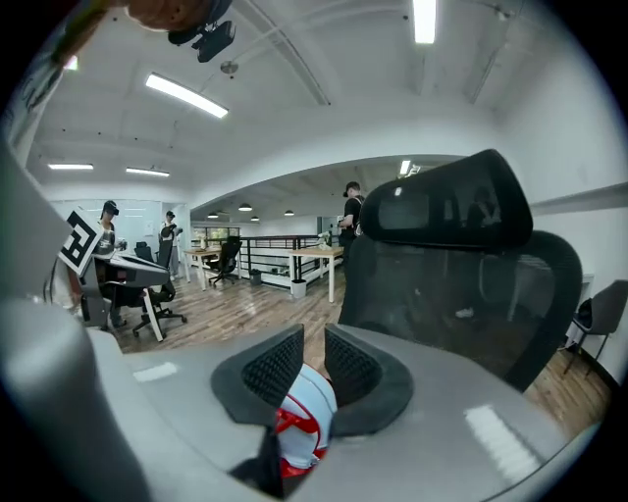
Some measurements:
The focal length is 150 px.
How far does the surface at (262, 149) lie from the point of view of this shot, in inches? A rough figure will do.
Approx. 106 inches
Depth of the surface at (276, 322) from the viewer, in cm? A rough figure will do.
Approx. 165 centimetres
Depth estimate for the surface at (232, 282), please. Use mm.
Approx. 3000 millimetres
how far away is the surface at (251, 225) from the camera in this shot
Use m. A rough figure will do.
Approx. 5.55 metres
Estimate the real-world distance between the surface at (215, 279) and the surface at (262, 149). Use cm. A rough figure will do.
Approx. 304 centimetres
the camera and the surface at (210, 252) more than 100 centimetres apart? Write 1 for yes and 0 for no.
1
